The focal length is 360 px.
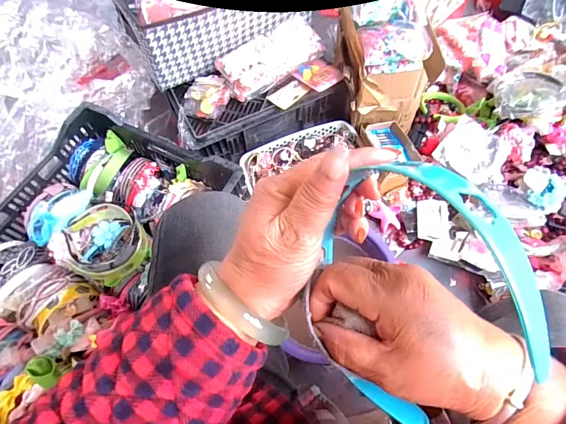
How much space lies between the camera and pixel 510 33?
40.99 inches

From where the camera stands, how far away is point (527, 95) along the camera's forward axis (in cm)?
87.2

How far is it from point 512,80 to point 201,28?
77.1cm

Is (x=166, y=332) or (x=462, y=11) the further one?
(x=462, y=11)

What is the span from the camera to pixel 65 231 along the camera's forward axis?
674mm

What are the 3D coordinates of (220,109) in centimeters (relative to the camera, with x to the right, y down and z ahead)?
(-13.8, -22.7, 79.3)

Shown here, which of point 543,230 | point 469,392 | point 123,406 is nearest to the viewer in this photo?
point 469,392

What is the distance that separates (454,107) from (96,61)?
1.07 meters

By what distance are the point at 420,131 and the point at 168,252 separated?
78.9 cm

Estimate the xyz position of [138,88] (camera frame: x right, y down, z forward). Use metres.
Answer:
(-0.410, -0.348, 1.014)

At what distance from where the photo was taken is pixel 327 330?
223mm

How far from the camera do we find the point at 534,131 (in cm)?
89.0

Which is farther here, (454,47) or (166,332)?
(454,47)

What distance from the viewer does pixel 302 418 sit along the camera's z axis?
302 mm

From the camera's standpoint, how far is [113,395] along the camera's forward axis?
0.688 feet

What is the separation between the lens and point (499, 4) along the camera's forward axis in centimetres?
116.7

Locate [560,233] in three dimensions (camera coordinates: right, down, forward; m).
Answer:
(0.629, 0.050, 0.813)

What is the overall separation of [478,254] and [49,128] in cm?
110.1

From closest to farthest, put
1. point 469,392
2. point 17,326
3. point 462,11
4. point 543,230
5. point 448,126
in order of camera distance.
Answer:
point 469,392 < point 17,326 < point 543,230 < point 448,126 < point 462,11

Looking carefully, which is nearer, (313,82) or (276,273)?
(276,273)

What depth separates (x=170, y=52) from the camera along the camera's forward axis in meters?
0.74

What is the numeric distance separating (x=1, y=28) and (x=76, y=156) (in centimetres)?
74.6

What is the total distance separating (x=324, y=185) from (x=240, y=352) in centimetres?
11.4
